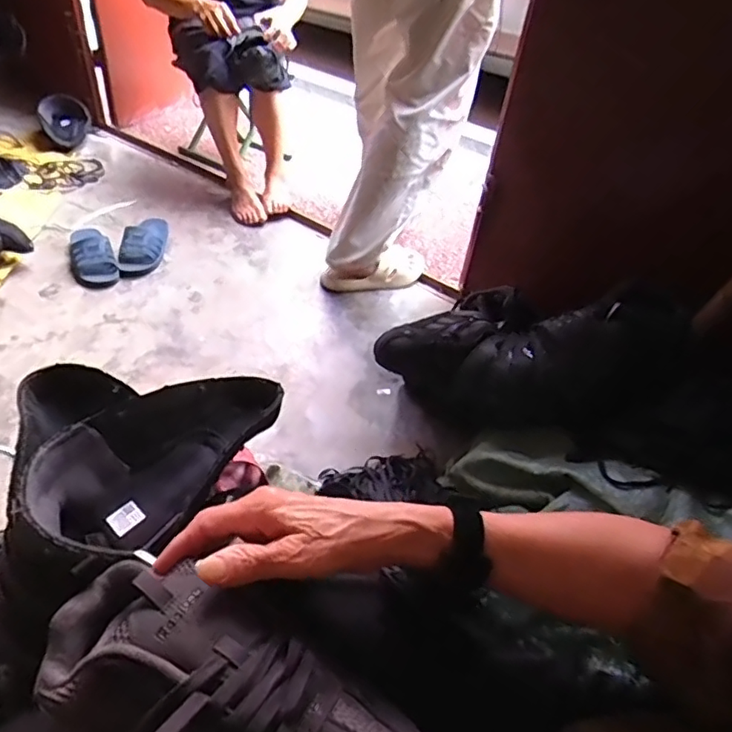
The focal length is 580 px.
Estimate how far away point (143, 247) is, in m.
1.423
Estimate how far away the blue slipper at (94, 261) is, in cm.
141.3
